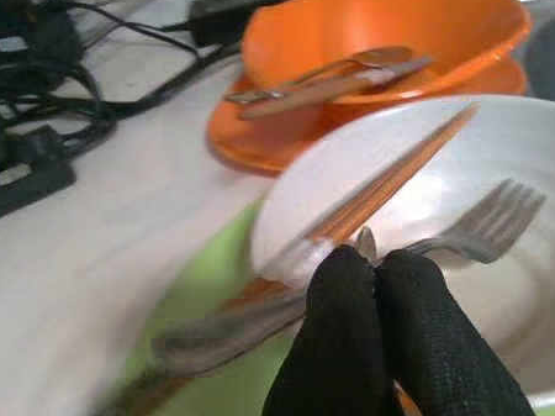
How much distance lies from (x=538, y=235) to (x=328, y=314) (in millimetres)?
180

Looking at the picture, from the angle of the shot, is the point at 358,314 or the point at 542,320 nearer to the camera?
the point at 358,314

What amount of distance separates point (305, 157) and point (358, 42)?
0.207m

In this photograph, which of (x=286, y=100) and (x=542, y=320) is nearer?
(x=542, y=320)

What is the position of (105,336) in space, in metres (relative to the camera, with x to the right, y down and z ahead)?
(-0.094, 0.071, 0.279)

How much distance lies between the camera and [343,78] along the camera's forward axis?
302 mm

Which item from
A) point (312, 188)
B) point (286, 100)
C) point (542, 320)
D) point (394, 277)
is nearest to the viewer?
point (394, 277)

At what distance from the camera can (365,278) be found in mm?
84

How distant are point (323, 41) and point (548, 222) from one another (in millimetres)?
246

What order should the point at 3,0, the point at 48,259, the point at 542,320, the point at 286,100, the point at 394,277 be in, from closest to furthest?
the point at 394,277
the point at 542,320
the point at 286,100
the point at 48,259
the point at 3,0

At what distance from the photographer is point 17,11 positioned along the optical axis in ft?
1.707

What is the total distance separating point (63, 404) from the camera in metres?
0.253

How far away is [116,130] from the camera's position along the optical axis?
1.509 ft

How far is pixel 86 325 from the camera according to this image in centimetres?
29.0

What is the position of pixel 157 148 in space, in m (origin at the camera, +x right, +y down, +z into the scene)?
(-0.097, -0.048, 0.421)

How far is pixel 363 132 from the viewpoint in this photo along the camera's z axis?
23.9 cm

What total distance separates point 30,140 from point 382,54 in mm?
284

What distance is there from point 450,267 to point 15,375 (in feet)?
0.779

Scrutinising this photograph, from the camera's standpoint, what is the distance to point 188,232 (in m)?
0.330

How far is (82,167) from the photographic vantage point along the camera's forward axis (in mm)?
432

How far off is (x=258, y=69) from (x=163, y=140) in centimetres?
12.3

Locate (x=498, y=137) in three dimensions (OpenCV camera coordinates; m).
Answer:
(0.102, -0.033, 0.223)
